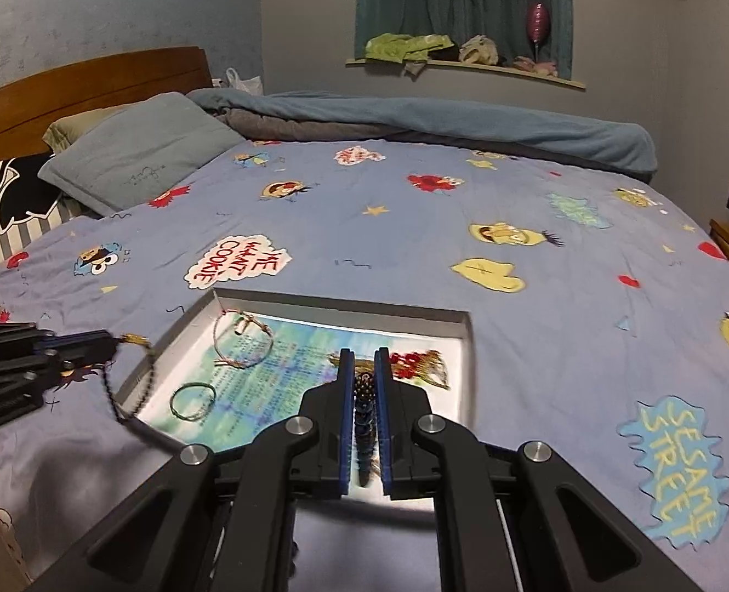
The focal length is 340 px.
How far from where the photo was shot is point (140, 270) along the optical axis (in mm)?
468

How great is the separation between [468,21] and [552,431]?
2847 millimetres

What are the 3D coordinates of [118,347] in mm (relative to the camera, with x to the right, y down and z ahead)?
(-163, 37, 179)

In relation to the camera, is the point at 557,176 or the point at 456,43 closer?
the point at 557,176

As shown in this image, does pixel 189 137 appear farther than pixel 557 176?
Yes

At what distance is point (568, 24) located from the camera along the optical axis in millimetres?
1309

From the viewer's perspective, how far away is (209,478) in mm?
58

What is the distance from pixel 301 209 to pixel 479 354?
46.2 cm

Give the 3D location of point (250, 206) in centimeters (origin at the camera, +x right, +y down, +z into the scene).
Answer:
(-24.0, -18.6, 66.5)

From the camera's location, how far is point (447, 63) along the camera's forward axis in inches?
68.95

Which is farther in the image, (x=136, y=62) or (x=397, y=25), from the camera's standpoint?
(x=397, y=25)

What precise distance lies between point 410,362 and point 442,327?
0.159ft

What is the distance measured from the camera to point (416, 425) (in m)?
0.077

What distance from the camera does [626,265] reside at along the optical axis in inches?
16.61

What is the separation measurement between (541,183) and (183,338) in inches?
32.28

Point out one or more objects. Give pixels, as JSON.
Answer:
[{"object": "blue bead bracelet", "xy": [365, 413]}, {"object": "dark bead bracelet", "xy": [146, 385]}, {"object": "green bangle", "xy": [193, 402]}]

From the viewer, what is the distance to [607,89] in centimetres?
146.9

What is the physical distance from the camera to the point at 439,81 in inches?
72.73
